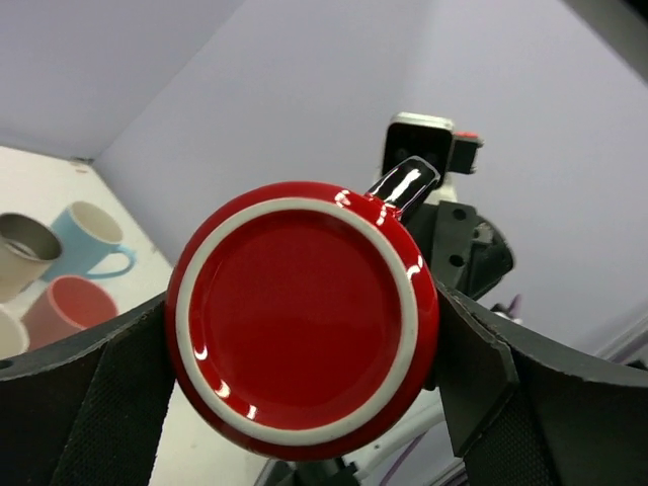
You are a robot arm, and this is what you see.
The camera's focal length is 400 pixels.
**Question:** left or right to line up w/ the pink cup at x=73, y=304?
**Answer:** From what I can see, left.

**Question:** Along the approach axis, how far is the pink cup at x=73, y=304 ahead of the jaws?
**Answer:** The pink cup at x=73, y=304: 17.0 cm.

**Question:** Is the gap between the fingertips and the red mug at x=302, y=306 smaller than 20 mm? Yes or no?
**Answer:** No

